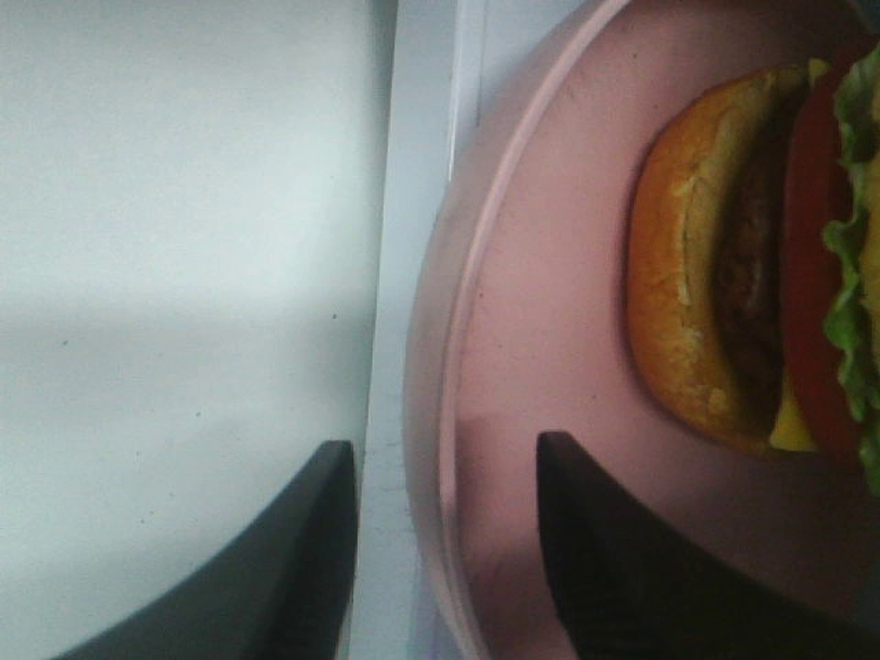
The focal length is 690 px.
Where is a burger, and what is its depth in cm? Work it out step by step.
Position in the image: (752, 260)
Edge pixels: (753, 72), (753, 454)
Size in the image = 454 − 72 = 382 px
Real size ≈ 10.0 cm
Distance from the camera = focal length × real size / size in the image = 690 × 10.0 / 382 = 18.1 cm
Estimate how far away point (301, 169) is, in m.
0.191
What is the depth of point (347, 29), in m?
0.194
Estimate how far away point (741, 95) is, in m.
0.174
